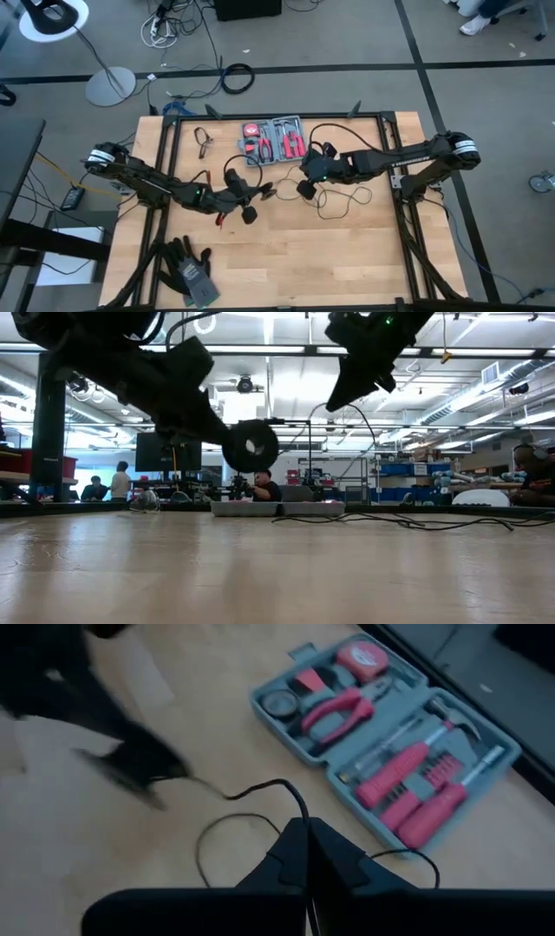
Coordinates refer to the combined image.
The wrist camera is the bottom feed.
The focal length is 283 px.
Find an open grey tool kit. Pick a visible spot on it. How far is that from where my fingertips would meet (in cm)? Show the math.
Where the fingertips would meet: pixel (306, 830), depth ≈ 10.9 cm
Open grey tool kit: pixel (390, 720), depth ≈ 32.3 cm
Forward = object depth - fingertip depth = 32.3 - 10.9 = 21.4 cm
Right of the fingertips ≈ 11.8 cm
Down from the fingertips ≈ -8.9 cm
Straight-line distance = √(forward² + right² + down²) = √(21.4² + 11.8² + (-8.9)²) = 26.0 cm
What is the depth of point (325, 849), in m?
0.077
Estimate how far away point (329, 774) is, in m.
0.286
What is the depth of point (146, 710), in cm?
34.1
